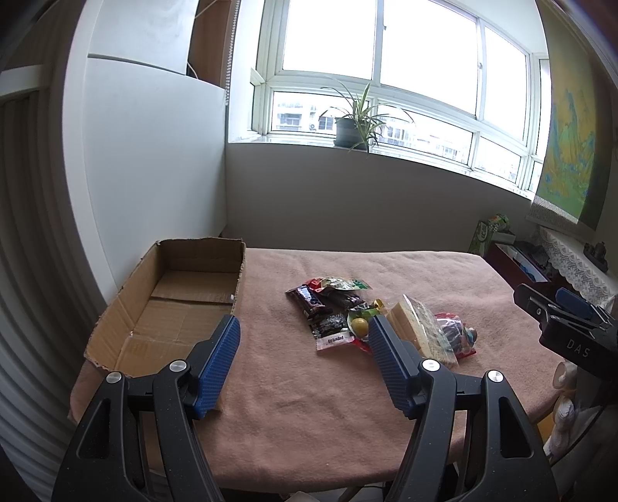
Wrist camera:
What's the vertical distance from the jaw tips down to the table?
The tips are 15.2 cm up.
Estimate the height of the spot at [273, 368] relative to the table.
It's 0.0 cm up.
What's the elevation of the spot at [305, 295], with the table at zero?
Its height is 1.7 cm.
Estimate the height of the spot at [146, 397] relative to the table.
Its height is 17.5 cm.
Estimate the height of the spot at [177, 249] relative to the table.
It's 4.7 cm up.
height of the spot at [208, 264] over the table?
Its height is 2.1 cm.
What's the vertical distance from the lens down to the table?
It's 25.1 cm up.
